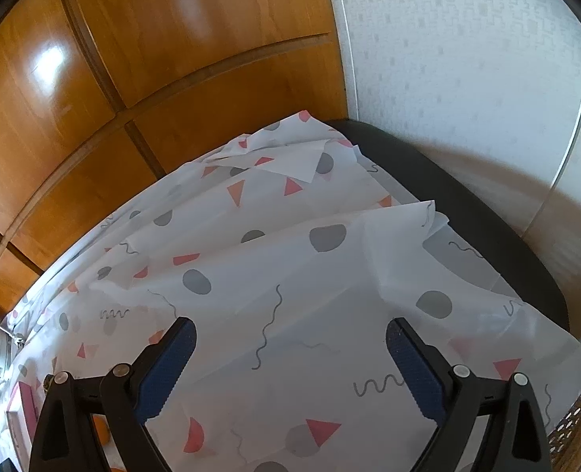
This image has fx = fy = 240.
which of the surface at (149, 318) and the surface at (170, 369) does the camera see from farther away
the surface at (149, 318)
Need depth of the surface at (100, 127) from the camera. Write numbers in words.
twenty-seven centimetres
Could you figure out which of the surface at (257, 229) and the surface at (193, 366) is farther away?
the surface at (257, 229)
Would the surface at (371, 71) be more than 80 centimetres from the camera in this shot?
nope
Give me the depth of the surface at (224, 267). Write numbers in words.
twenty-two centimetres
